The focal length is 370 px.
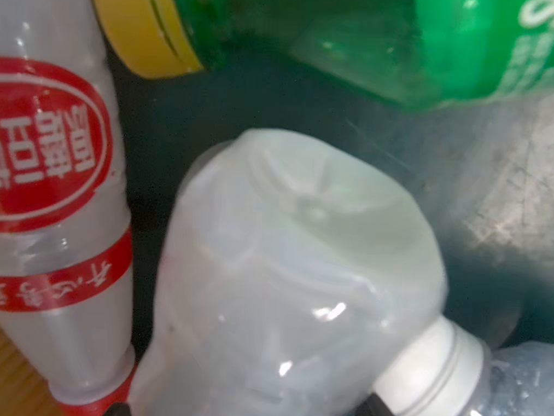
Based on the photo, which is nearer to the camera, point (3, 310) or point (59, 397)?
point (3, 310)

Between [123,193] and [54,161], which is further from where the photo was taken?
[123,193]

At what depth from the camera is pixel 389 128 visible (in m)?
0.112

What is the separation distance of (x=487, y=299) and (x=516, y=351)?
18mm

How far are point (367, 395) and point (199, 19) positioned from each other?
87 millimetres

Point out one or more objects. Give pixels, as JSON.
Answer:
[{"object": "crumpled opaque white bottle", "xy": [276, 298]}]

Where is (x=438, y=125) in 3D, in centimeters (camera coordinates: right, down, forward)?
(4.5, -2.2, 11.0)

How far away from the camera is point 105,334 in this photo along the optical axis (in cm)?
10.3

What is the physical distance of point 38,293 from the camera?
0.088 m

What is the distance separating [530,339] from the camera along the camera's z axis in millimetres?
127

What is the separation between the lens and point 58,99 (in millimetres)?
72

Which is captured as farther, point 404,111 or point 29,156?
point 404,111

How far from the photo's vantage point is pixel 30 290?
0.087m

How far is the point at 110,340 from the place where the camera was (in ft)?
0.344

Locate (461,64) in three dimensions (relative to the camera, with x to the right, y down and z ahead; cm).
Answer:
(3.0, -2.2, 6.4)

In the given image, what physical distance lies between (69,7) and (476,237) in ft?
0.400

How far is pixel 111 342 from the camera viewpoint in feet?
0.346

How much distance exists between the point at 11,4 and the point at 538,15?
8.8cm
